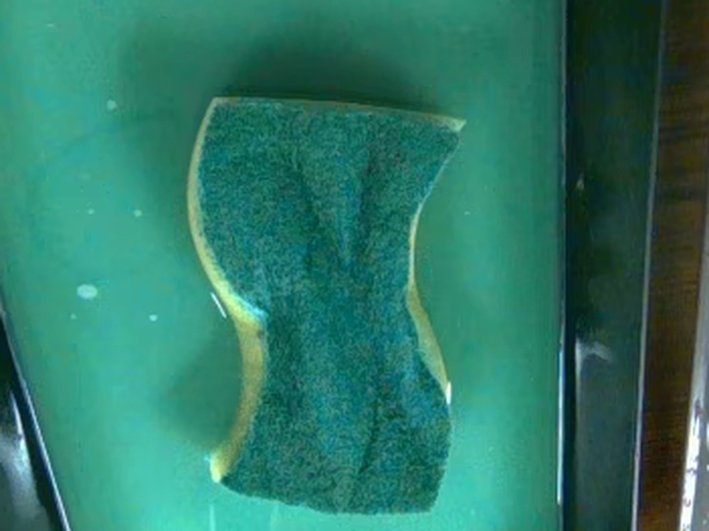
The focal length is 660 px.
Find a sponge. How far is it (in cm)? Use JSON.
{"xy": [314, 170], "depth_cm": 16.7}
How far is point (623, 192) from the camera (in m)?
0.17
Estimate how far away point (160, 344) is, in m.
0.21
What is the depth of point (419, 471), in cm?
19.8
